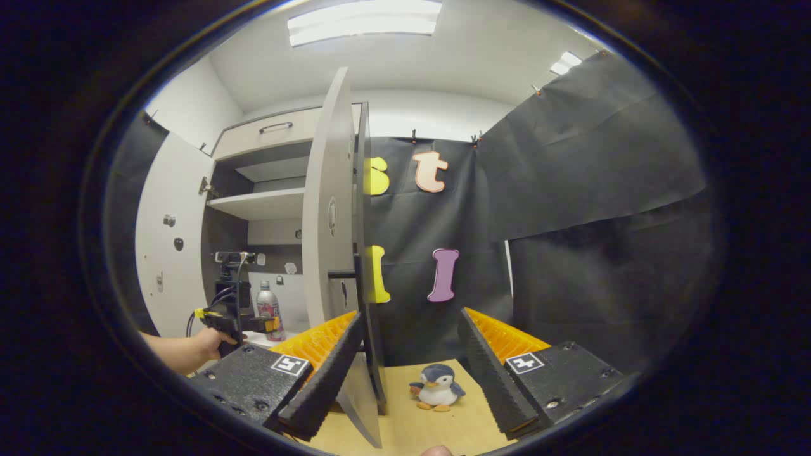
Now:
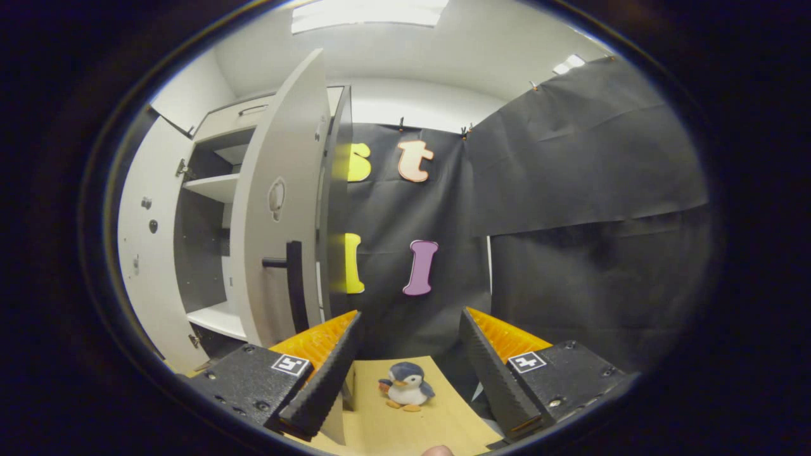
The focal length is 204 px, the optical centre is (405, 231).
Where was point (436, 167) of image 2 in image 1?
[451, 177]
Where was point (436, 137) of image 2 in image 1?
[449, 146]
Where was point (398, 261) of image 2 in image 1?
[421, 269]
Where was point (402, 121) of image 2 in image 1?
[414, 133]
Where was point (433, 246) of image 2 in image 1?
[454, 253]
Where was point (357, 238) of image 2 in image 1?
[381, 250]
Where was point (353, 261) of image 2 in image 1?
[379, 272]
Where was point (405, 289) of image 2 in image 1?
[430, 296]
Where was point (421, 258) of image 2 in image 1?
[443, 265]
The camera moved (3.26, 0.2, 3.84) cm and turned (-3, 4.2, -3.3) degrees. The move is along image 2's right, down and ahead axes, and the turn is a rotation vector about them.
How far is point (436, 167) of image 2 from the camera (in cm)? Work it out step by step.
Match in image 1: (451, 177)
Lens distortion: too large to triangulate
Depth by eye ≈ 99.0 cm
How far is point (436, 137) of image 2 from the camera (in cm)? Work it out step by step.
Match in image 1: (449, 146)
Lens distortion: too large to triangulate
Depth by eye ≈ 101.2 cm
